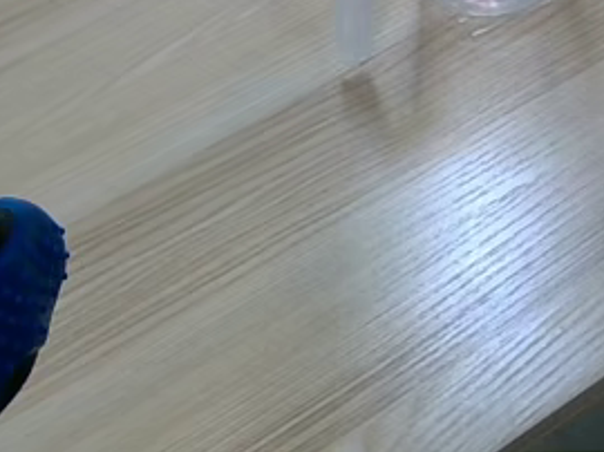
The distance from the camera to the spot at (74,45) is 495 mm.
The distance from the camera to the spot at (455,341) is 331 mm.
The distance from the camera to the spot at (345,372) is 333 mm.
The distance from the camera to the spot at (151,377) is 351 mm.
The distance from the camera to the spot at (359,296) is 353 mm.
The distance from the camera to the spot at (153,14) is 498 mm.
